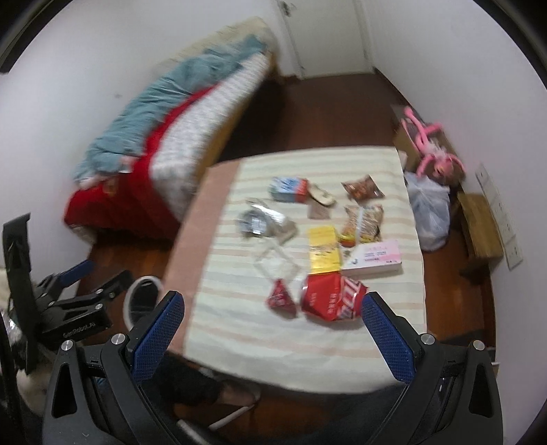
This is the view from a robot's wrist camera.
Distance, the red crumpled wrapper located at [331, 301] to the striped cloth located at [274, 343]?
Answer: 13.0cm
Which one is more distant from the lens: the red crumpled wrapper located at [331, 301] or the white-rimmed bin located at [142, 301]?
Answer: the white-rimmed bin
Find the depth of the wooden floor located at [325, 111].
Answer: 151.8cm
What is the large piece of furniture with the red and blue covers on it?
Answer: It looks like a bed with rumpled bedding.
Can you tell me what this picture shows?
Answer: A view from above of a white table scattered with small packets and wrappers, with black gripper parts in the foreground and a bedroom around it.
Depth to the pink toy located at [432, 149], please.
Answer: 74.2cm
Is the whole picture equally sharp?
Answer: No, the edges and background look blurry.
